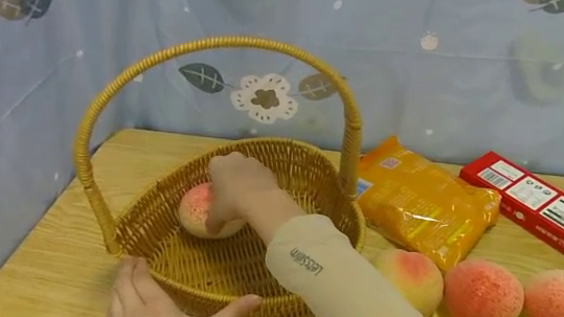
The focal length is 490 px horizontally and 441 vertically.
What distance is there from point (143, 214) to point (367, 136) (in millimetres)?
322

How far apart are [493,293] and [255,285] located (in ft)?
0.812

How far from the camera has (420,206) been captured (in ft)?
1.843

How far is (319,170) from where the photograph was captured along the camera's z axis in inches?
23.46

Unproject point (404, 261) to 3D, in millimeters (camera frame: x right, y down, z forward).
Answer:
(119, 111, 464)

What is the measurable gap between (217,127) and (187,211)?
234mm

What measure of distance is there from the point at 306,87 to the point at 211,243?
0.260 metres

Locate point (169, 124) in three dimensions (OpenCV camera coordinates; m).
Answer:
(-0.170, -0.056, 0.761)

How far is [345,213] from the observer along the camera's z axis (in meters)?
0.531

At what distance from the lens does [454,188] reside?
1.891 ft

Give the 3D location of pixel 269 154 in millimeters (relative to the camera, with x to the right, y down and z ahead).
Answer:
(-16, -5, 617)

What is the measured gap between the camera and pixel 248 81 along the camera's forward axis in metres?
0.672

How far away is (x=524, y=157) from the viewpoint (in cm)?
65.3

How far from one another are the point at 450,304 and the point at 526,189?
0.219m

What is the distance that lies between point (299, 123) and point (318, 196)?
14.6 centimetres

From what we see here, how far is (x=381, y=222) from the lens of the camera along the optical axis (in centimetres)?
57.4

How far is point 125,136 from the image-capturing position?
0.760 metres

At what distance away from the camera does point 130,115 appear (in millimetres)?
762
